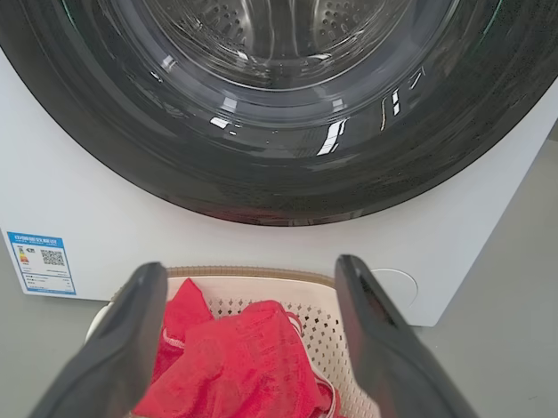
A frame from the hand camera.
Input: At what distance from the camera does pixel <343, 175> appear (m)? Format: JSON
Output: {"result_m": 0.394}
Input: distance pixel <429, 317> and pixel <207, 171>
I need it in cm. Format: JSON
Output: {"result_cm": 38.2}
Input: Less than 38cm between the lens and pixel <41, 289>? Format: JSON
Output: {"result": false}
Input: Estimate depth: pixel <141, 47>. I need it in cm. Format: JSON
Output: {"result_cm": 36.1}
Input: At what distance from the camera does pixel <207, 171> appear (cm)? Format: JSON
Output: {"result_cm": 39.1}
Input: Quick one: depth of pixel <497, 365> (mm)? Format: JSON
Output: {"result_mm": 584}
